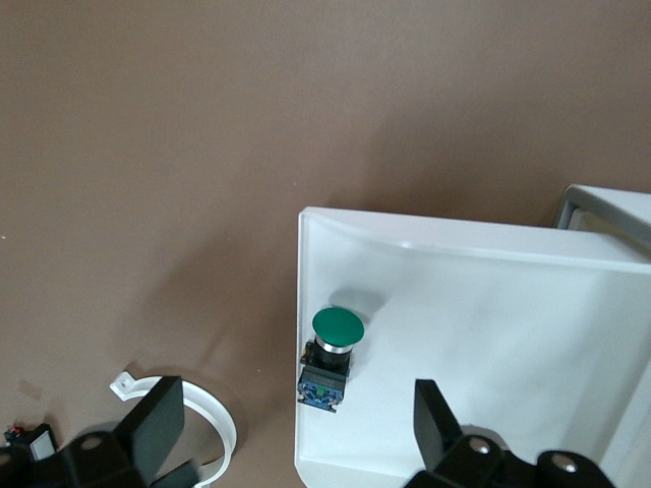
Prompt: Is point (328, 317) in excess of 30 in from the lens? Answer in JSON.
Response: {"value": false}

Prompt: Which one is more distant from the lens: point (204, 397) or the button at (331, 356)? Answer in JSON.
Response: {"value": "point (204, 397)"}

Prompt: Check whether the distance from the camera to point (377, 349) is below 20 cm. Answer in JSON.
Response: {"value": false}

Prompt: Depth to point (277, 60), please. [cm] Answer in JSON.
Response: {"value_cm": 31.7}

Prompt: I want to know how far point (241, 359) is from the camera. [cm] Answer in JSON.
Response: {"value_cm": 44.3}

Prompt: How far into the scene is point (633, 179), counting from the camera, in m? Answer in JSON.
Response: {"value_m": 0.315}

